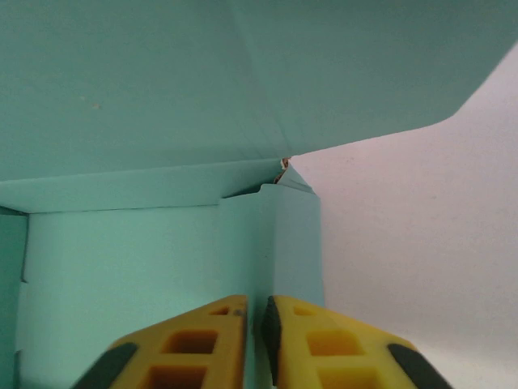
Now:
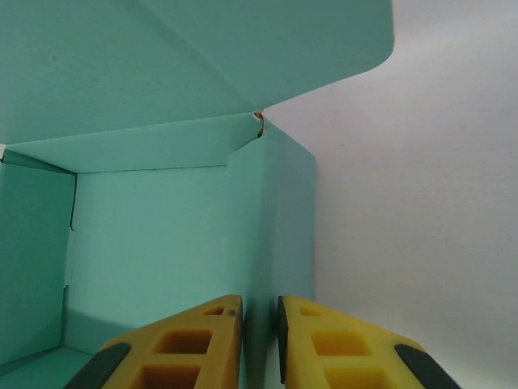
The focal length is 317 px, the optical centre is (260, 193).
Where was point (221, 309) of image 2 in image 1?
on the gripper
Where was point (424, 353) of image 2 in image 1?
on the gripper
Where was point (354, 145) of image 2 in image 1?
[445, 205]
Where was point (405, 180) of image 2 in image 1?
[498, 248]
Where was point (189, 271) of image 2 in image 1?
hidden
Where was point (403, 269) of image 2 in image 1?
[492, 338]
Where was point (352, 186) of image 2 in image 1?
[441, 248]
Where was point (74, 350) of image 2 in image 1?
out of view
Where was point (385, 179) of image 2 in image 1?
[477, 245]
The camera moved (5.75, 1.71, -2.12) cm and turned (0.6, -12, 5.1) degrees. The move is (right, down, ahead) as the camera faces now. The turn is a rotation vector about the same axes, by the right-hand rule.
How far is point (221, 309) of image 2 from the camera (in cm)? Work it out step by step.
Same point in image 1: it moves with the camera, so can't triangulate
Estimated depth ≈ 8.3 cm
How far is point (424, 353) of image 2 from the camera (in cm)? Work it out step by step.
Same point in image 1: it moves with the camera, so can't triangulate
Estimated depth ≈ 6.1 cm
